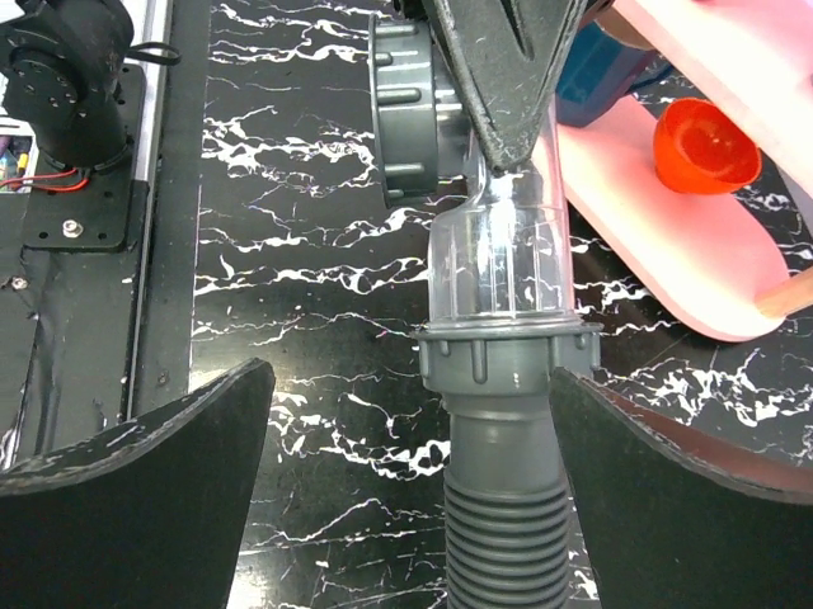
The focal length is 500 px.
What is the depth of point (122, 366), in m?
0.359
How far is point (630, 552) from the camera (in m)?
0.095
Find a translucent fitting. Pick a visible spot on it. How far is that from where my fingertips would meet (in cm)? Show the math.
Where the fingertips would meet: pixel (405, 374), depth ≈ 14.9 cm
Translucent fitting: pixel (501, 267), depth ≈ 16.3 cm
Forward = object depth - fingertip depth = 16.3 - 14.9 = 1.4 cm
Right of the fingertips ≈ 3.1 cm
Down from the fingertips ≈ -3.3 cm
Straight-line distance = √(forward² + right² + down²) = √(1.4² + 3.1² + (-3.3)²) = 4.7 cm
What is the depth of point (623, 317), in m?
0.485
